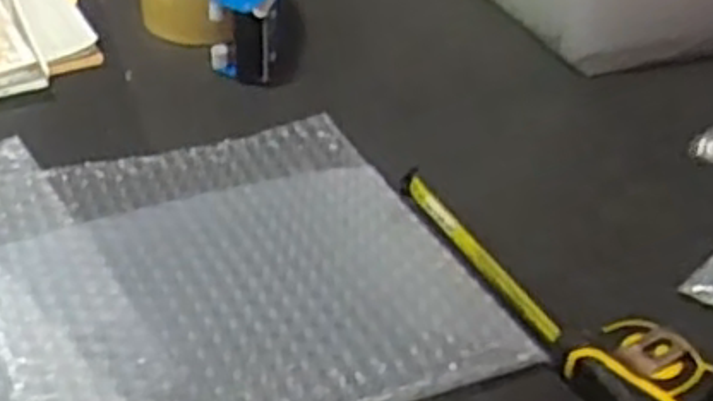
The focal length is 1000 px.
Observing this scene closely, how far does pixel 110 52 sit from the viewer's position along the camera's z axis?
2.483ft

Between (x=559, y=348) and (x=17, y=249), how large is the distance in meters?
0.286

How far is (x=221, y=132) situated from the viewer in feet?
2.200

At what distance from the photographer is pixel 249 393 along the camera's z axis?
0.464 m

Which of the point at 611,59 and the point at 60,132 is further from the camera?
the point at 611,59

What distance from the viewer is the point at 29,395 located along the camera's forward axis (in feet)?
1.512

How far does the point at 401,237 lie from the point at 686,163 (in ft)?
0.543

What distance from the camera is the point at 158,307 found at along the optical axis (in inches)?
19.77

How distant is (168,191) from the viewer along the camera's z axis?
0.618m

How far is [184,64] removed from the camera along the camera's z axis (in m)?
0.747

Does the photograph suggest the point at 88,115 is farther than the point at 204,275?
Yes

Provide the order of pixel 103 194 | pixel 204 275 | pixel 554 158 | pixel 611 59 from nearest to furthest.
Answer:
1. pixel 204 275
2. pixel 103 194
3. pixel 554 158
4. pixel 611 59

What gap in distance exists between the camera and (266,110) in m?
0.701

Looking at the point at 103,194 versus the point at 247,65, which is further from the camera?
the point at 247,65

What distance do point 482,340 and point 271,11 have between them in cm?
29.0

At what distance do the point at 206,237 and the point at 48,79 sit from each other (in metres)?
0.232

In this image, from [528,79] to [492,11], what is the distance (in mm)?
102

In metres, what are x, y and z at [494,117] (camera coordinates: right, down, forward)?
(0.092, -0.057, 0.701)

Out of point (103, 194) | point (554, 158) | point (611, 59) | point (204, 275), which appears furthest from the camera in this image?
point (611, 59)

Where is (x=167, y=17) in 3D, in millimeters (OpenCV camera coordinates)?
(-147, -142, 762)

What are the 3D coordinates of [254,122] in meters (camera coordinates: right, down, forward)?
(-0.070, -0.053, 0.683)

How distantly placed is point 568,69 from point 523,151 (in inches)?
4.31

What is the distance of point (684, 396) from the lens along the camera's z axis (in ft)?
1.641
